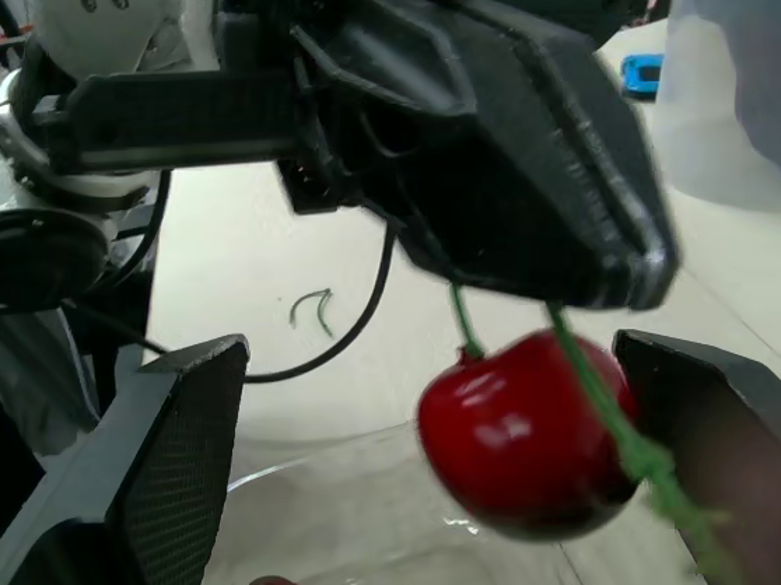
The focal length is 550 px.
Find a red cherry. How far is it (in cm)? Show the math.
Pixel: (515, 441)
Edges: (469, 359), (569, 536)
Span in pixels = sqrt((569 - 469)^2 + (536 - 359)^2) = 203 px
Actual span ≈ 3.0 cm
Depth = focal length * actual span / span in pixels = 550 * 3.0 / 203 = 8.1 cm
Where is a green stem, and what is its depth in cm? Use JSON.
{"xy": [645, 459], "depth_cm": 7.2}
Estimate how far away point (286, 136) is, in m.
0.116
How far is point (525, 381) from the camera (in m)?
0.078
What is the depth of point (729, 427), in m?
0.069
